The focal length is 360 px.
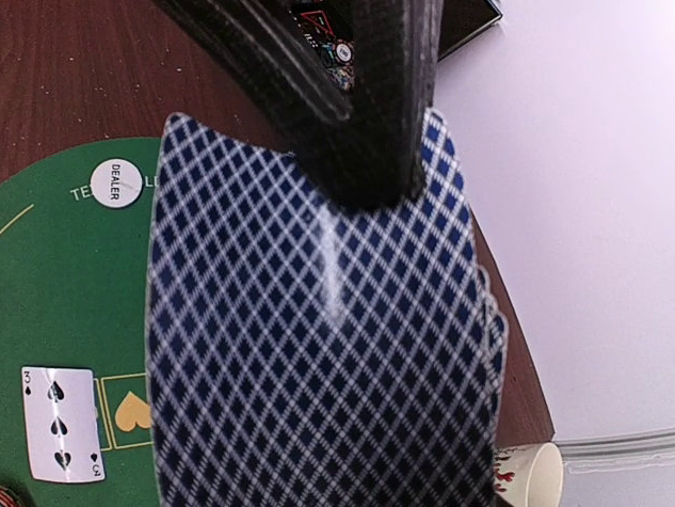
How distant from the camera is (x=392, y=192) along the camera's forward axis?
2.41 inches

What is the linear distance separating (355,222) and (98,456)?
27.0 centimetres

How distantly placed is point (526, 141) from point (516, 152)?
0.02m

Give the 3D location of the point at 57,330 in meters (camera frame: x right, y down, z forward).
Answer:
(-0.211, 0.058, 0.211)

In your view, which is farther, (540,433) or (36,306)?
(540,433)

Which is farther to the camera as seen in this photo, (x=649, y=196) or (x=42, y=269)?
(x=649, y=196)

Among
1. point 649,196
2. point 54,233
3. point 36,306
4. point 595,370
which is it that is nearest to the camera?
point 36,306

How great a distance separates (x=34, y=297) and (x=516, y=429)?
0.63 m

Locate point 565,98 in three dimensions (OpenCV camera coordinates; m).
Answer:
(0.339, -0.229, 0.430)

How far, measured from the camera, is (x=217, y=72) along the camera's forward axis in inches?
14.71

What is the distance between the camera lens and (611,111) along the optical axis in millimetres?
385

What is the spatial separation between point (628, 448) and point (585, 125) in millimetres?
555

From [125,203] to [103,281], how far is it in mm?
70

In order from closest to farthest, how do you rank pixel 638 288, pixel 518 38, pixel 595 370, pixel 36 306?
pixel 36 306
pixel 638 288
pixel 518 38
pixel 595 370

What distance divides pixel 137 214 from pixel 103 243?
0.04 metres

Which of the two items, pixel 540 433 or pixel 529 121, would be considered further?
pixel 540 433

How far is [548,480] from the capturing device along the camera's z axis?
292mm

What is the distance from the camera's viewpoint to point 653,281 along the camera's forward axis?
394 mm

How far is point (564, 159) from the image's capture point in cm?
45.9

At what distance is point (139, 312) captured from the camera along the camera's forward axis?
0.839ft

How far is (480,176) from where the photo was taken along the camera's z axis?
0.57 metres

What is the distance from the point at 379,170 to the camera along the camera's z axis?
60mm

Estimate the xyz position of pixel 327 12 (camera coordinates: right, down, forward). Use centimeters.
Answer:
(-1.7, -39.6, 50.5)
